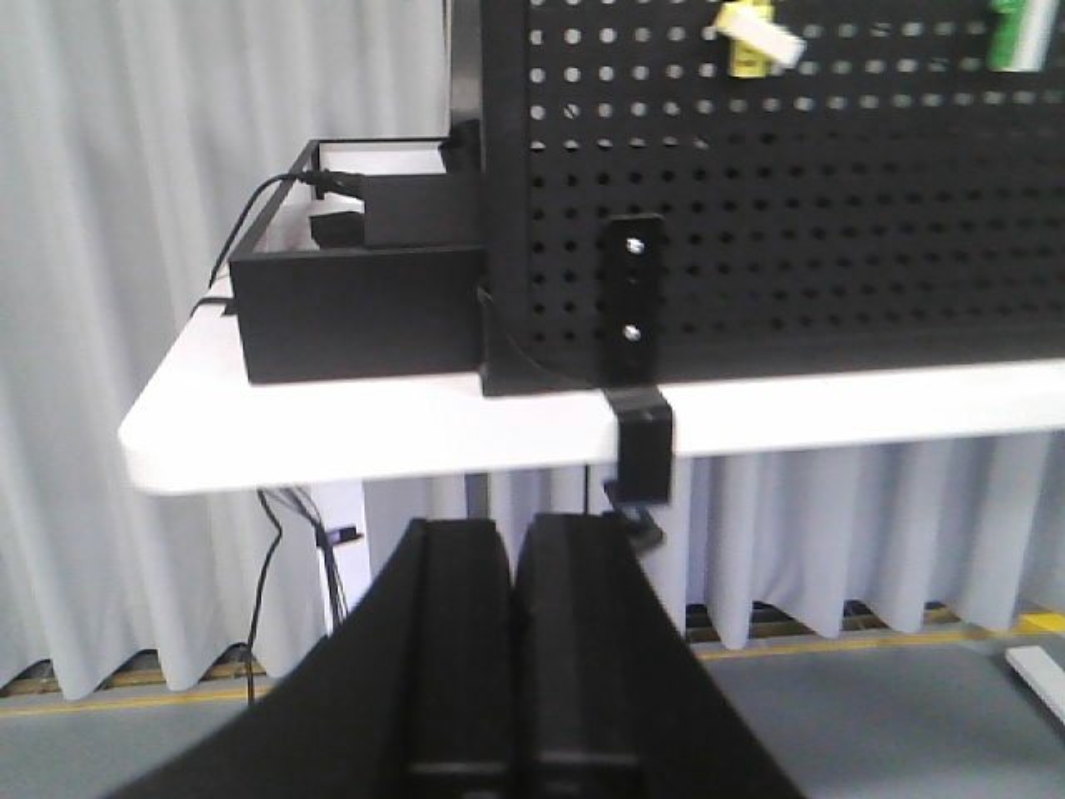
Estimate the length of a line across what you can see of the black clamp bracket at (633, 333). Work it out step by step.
Real span: about 14.7 cm
Opposite edges: (628, 217), (642, 503)
Span in the image = sqrt((642 - 628)^2 + (503 - 217)^2) = 286 px
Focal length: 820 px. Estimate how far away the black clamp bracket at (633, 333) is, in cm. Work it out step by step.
Depth = focal length * real span / span in the image = 820 * 14.7 / 286 = 42.1 cm
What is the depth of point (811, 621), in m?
1.442
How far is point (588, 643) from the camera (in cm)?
8.5
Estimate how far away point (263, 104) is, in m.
1.052
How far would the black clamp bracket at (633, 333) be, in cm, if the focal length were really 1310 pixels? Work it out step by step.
Depth = focal length * real span / span in the image = 1310 * 14.7 / 286 = 67.3 cm
